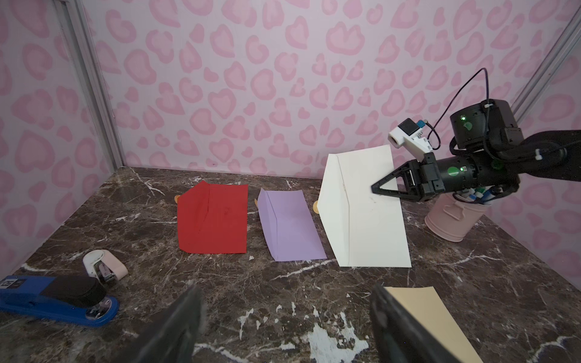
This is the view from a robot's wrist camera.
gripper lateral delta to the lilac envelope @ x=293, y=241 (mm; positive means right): 21
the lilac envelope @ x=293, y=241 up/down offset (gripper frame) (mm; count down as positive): 221
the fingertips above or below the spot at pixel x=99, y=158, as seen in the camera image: below
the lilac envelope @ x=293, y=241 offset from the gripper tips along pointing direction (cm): 28
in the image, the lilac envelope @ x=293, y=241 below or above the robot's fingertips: above
